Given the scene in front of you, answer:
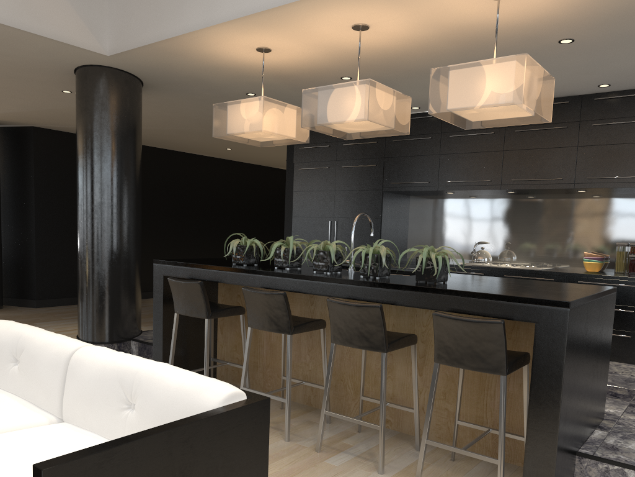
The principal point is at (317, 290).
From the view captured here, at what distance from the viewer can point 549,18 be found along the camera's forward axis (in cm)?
348

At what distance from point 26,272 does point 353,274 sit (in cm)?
674

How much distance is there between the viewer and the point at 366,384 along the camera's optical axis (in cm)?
389

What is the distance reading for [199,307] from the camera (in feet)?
13.0

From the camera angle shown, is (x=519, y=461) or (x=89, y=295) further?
(x=89, y=295)

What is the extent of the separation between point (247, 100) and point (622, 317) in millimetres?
3904

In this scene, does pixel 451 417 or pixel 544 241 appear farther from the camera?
pixel 544 241

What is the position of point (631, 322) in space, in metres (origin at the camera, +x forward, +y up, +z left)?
(5.08, -0.29, -2.91)

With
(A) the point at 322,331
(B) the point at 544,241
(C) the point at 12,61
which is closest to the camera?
(A) the point at 322,331

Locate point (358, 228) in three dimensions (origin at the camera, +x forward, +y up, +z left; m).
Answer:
(6.85, 0.78, -0.52)

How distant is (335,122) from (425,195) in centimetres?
367

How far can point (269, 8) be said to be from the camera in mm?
3491

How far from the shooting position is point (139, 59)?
468cm

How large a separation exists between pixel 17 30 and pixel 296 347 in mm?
3157

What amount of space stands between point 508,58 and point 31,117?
6.80m

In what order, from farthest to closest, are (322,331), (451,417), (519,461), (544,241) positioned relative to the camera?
1. (544,241)
2. (322,331)
3. (451,417)
4. (519,461)

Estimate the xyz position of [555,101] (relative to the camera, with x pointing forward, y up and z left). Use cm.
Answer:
(536, 185, -233)

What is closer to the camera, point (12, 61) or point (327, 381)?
point (327, 381)

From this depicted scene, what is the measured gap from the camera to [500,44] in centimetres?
397

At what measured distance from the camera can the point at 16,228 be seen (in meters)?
8.41

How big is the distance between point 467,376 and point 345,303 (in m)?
0.97

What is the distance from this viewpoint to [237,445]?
1.84m

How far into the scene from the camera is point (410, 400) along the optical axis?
3684 mm
